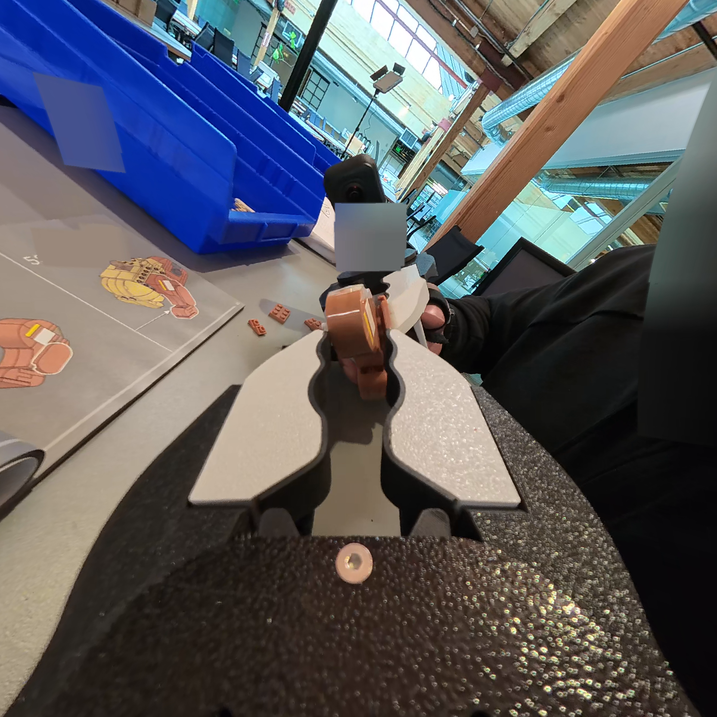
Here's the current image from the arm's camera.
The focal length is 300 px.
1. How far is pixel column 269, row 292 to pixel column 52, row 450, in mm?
A string stretched from pixel column 269, row 292 to pixel column 52, row 450 would measure 227 mm.
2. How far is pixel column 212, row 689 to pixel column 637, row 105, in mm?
A string stretched from pixel column 212, row 689 to pixel column 637, row 105 would measure 4841 mm.
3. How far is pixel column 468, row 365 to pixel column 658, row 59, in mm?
A string stretched from pixel column 468, row 365 to pixel column 658, row 59 would measure 4799 mm.
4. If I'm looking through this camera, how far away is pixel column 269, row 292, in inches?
The distance between the lens and pixel column 269, row 292 is 12.5 in.
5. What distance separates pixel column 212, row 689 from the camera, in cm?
The distance between the lens and pixel column 212, row 689 is 3.7 cm.
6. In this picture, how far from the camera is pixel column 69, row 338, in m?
From where the picture was taken, pixel column 69, row 338 is about 0.155 m away.
